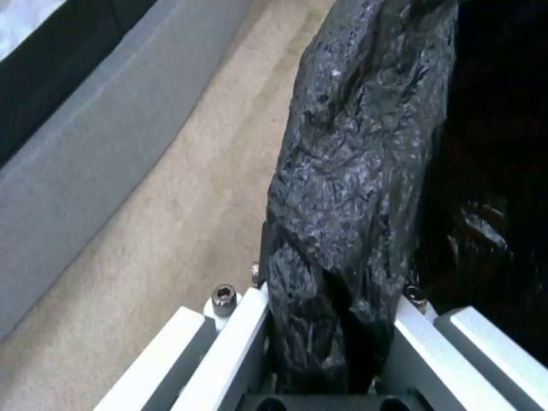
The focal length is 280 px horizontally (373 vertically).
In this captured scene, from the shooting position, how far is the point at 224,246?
51.7 cm

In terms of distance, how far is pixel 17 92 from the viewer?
1.177 feet

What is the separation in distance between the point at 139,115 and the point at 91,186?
131 mm

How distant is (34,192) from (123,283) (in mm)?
171

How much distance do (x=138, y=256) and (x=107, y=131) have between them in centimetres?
17.6

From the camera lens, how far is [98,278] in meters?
0.51

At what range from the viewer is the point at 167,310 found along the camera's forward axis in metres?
0.48

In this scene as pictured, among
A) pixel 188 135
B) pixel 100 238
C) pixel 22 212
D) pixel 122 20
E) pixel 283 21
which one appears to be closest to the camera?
pixel 22 212

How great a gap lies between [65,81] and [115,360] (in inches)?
13.10

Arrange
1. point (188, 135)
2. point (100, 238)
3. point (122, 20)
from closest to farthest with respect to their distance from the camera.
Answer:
1. point (122, 20)
2. point (100, 238)
3. point (188, 135)

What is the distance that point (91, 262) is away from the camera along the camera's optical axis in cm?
51.8

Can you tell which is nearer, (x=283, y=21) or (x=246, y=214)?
(x=246, y=214)

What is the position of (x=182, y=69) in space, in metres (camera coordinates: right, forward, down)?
(-0.202, 0.599, -0.226)

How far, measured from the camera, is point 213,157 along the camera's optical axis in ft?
1.99

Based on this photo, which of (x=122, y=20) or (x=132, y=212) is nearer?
(x=122, y=20)

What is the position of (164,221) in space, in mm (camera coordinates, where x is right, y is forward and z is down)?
(-219, 547, 18)

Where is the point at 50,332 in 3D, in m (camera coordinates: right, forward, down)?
(-0.384, 0.470, 0.157)

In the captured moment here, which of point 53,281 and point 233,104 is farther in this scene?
point 233,104

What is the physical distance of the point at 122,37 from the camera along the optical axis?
482 millimetres

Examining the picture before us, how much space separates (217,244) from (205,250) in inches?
0.91

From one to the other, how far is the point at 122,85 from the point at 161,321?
0.31m

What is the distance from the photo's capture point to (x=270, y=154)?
59.9 cm

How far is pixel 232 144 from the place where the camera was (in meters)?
0.62
